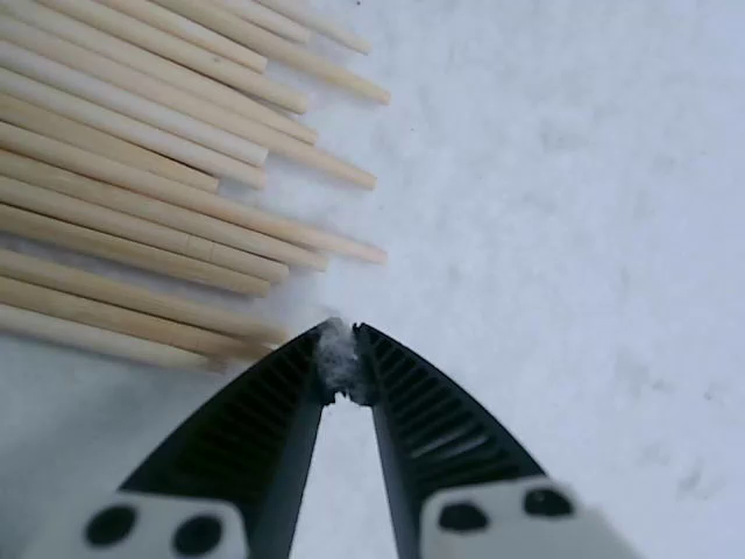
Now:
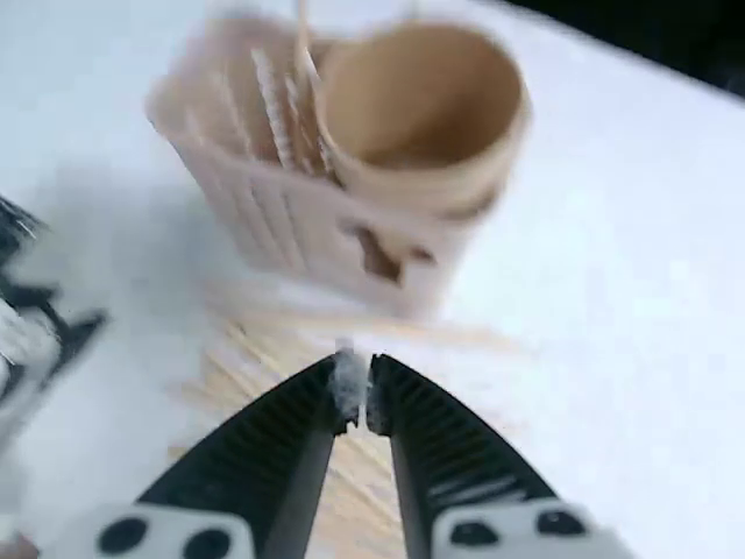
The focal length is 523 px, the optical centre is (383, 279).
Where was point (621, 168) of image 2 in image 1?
out of view
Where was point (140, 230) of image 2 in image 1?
out of view
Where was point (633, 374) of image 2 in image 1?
out of view
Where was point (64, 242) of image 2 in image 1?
out of view
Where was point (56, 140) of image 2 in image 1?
out of view
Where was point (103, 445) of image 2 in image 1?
out of view
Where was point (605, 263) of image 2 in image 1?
out of view
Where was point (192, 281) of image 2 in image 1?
out of view
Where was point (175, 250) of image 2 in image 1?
out of view
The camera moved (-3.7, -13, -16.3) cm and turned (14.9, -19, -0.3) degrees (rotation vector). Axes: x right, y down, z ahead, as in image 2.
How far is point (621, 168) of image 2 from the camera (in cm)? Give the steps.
Same point in image 1: out of view, so can't triangulate
Depth by eye ≈ 38.7 cm
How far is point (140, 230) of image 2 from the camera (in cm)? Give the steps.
Same point in image 1: out of view, so can't triangulate
Depth by eye ≈ 36.6 cm
